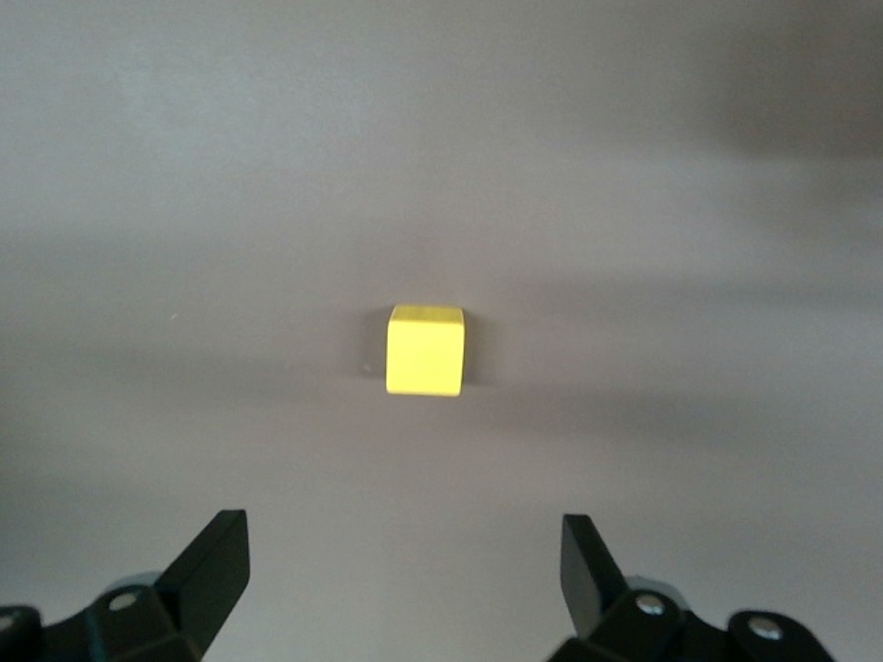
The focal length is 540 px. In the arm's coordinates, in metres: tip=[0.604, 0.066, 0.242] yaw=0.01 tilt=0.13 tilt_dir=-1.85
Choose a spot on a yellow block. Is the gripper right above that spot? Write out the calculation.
Yellow block: pixel (428, 334)
Going straight down, the gripper lands at: (436, 354)
Offset right in the image: about -0.005 m
Offset up in the image: about 0.014 m
Image right, in the arm's axes = (cos(yaw), sin(yaw)) = (cos(0.01), sin(0.01)) = (1.000, 0.010)
Image up, in the arm's axes = (-sin(yaw), cos(yaw)) = (-0.010, 1.000)
Move = offset right * image right + offset up * image up = -0.005 * (1.000, 0.010) + 0.014 * (-0.010, 1.000) = (-0.005, 0.014) m
Goal = tip + move = (0.604, 0.066) + (-0.005, 0.014) = (0.599, 0.080) m
Distance to move = sqrt((-0.005)^2 + 0.014^2) = 0.015 m
Lined up (within 0.02 m)? 0.015 < 0.02, so yes
